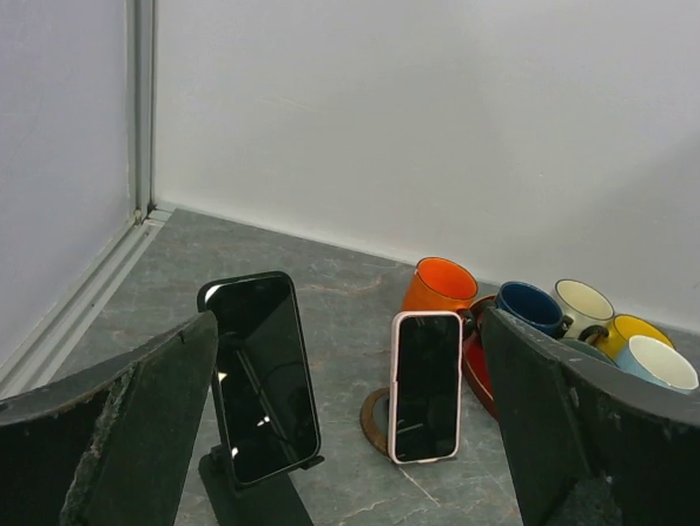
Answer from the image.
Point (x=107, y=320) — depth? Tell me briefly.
About 528mm.
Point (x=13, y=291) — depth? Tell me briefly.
About 491mm.
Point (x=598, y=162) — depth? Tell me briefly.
About 707mm.
